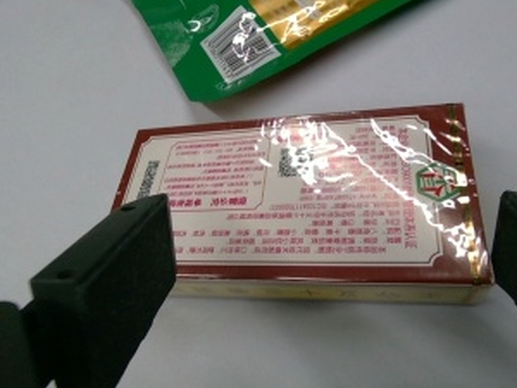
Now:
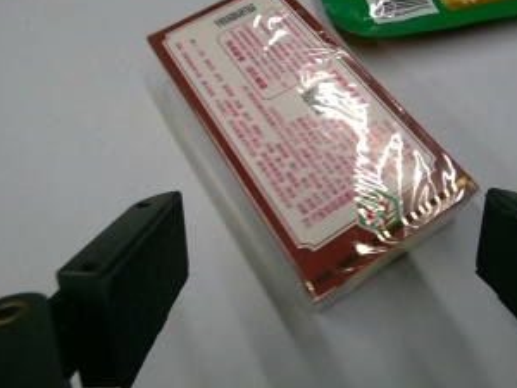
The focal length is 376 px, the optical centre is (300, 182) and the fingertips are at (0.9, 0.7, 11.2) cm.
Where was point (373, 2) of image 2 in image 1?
[221, 66]
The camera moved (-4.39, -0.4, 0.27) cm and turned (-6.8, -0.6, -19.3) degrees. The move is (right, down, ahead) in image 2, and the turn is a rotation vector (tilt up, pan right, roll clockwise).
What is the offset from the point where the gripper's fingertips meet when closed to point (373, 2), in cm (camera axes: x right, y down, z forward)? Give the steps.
Match in image 1: (221, 66)
Lens distortion: small
With the camera's turn undone = (221, 66) rotated by (6.8, 0.6, 19.3) degrees = (274, -4)
Parallax in x = 274 - 373 = -99 px
Pixels from centre = 274 - 300 = -26 px
Depth = (focal length × move right - pixels from centre × move ahead) / parallax = (376 × (-4.39) - (-26) × 0.27) / (-99) = (-1650.64 - (-7.02)) / (-99) = -1643.62 / (-99) = 16.6 cm
Right of the camera = (x - centre x) × depth / focal length = (373 - 300) × 16.6 / 376 = 3.2 cm
Down from the camera = (y - centre y) × depth / focal length = (2 - 182) × 16.6 / 376 = -7.9 cm
From the fingertips = (right, down, depth) - fingertips = (3.2, -7.9, 16.6) - (0.9, 0.7, 11.2) = (2.3, -8.6, 5.4) cm
Would the fingertips close on that exact spot? no
